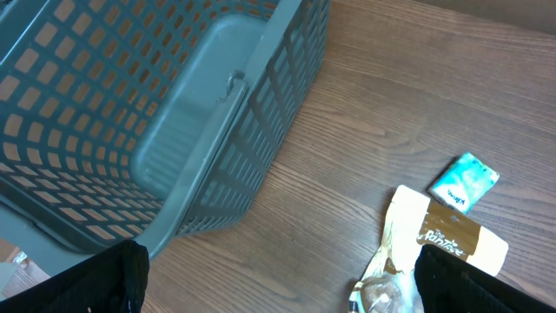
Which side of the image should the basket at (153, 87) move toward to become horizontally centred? Right
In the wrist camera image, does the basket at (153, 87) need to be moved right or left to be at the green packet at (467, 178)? Right
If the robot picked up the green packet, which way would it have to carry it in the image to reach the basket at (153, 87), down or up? Up
